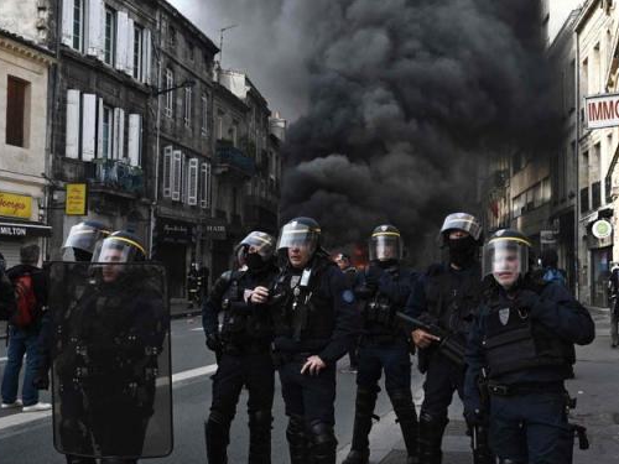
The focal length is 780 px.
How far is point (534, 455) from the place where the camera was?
3.03 m

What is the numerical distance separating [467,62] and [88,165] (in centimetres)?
1054

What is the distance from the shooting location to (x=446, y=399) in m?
4.18

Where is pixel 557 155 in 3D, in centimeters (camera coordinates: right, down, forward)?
(891, -275, 2781)

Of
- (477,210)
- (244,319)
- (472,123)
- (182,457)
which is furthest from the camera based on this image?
(477,210)

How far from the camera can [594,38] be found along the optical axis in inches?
939

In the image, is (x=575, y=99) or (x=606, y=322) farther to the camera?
(x=575, y=99)

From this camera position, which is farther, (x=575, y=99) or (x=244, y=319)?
(x=575, y=99)

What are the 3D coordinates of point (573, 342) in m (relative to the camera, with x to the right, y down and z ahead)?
(1.06, 0.44, 3.10)

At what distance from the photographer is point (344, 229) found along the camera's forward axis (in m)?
16.2

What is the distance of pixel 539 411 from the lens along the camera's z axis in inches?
120

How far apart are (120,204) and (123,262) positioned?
20317 millimetres

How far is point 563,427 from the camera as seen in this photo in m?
3.03

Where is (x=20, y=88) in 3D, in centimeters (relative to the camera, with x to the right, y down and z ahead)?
(-715, -356, 1976)

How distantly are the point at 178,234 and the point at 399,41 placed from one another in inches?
443

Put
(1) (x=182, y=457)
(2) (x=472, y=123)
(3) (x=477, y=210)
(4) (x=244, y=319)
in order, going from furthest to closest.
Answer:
(3) (x=477, y=210)
(2) (x=472, y=123)
(1) (x=182, y=457)
(4) (x=244, y=319)

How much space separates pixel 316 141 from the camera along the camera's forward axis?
17754mm

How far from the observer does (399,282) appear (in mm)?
5431

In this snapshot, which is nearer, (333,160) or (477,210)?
(333,160)

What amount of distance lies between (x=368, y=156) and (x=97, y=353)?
14392 mm

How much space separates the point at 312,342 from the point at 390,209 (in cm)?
1289

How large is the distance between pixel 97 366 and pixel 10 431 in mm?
3039

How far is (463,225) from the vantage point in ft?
14.1
